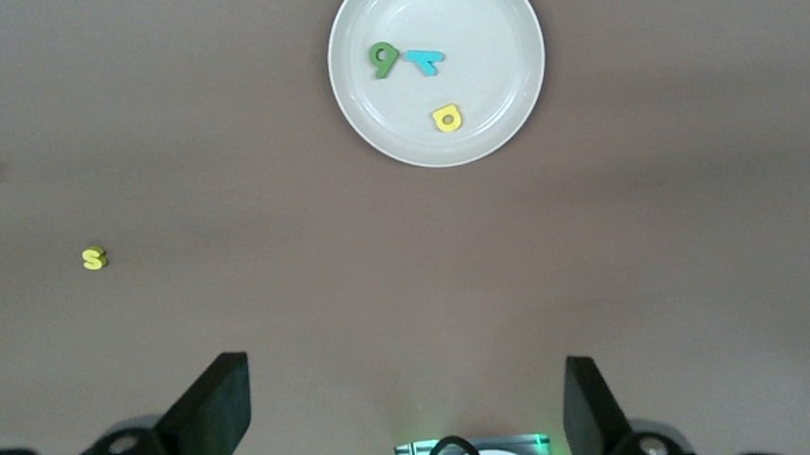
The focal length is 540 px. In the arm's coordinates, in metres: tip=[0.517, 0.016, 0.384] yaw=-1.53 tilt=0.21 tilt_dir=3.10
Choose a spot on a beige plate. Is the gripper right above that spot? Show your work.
Beige plate: pixel (472, 4)
Going straight down, the gripper lands at: (438, 111)
Offset right in the picture ≈ 0.033 m
Offset up in the picture ≈ 0.100 m
Picture right, in the arm's axes = (cos(yaw), sin(yaw)) = (cos(-1.53), sin(-1.53)) = (0.041, -0.999)
Picture up, in the arm's axes = (-sin(yaw), cos(yaw)) = (0.999, 0.041)
Move = offset right × picture right + offset up × picture up = 0.033 × (0.041, -0.999) + 0.100 × (0.999, 0.041) = (0.101, -0.029) m
New position = tip + move = (0.517, 0.016) + (0.101, -0.029) = (0.618, -0.013) m
Length of the move = √(0.101² + (-0.029)²) = 0.105 m
Lined up (within 0.02 m)? 0.105 ≥ 0.02, so no
